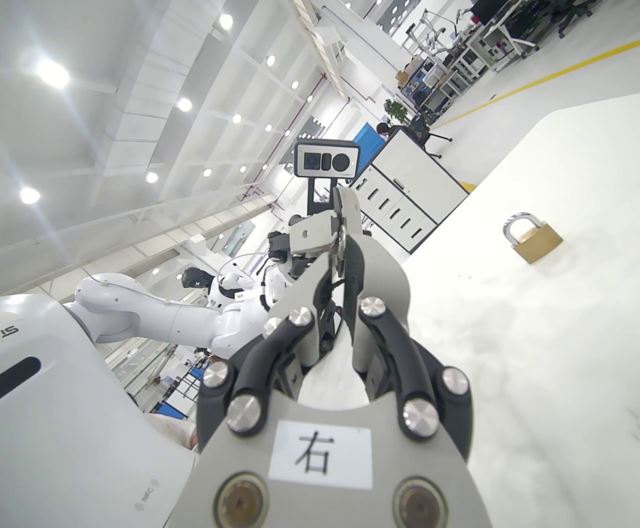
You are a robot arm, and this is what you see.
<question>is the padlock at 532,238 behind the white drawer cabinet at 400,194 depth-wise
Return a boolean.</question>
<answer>False</answer>
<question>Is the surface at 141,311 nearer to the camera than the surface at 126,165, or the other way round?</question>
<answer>The surface at 141,311.</answer>
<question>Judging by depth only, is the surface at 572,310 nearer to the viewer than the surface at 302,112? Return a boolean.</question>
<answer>True</answer>
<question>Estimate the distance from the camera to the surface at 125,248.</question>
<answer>Approximately 4.27 meters.</answer>
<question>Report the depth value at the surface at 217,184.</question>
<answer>Approximately 5.55 meters.</answer>
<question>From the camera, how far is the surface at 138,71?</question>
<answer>Approximately 2.50 meters.</answer>
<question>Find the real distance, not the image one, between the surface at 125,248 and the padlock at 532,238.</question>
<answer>Approximately 5.68 meters.</answer>
